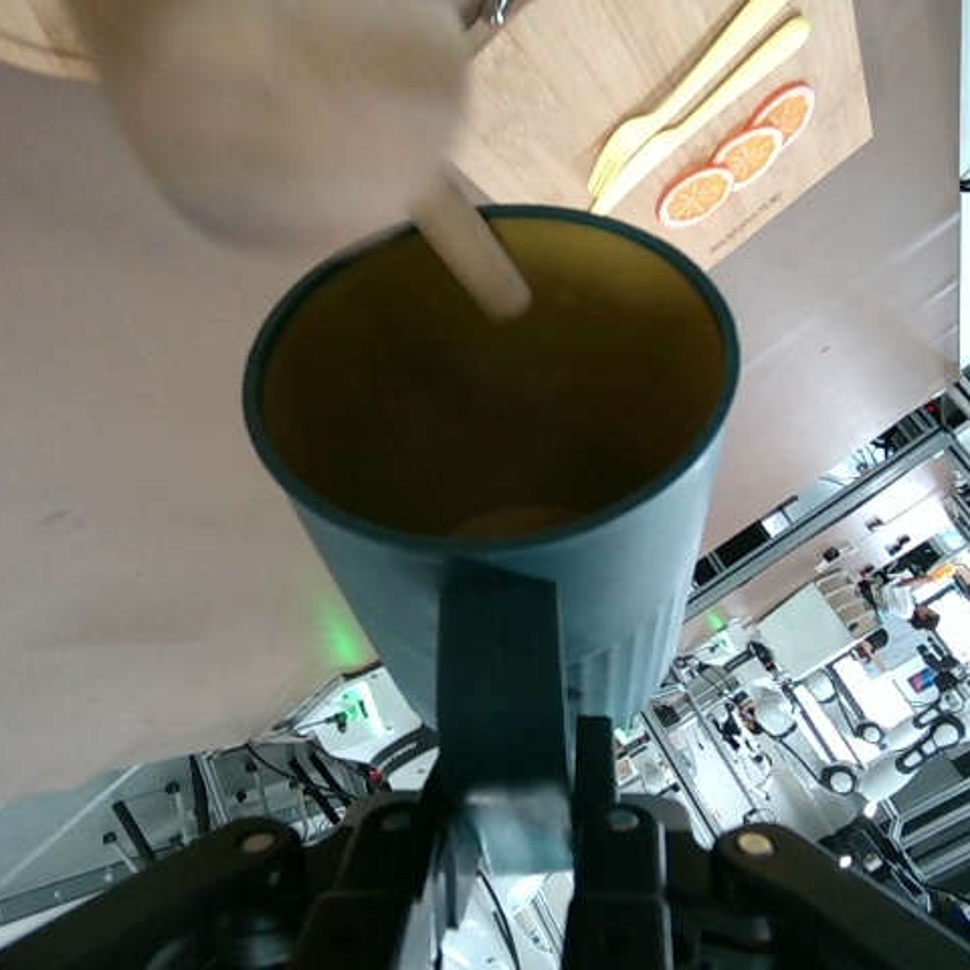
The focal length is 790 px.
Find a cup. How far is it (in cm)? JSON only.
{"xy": [498, 483], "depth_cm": 19.9}
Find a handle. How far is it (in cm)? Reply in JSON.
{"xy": [714, 59], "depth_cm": 45.0}
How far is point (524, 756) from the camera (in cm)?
10.7
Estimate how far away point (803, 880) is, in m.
0.10
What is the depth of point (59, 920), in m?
0.10
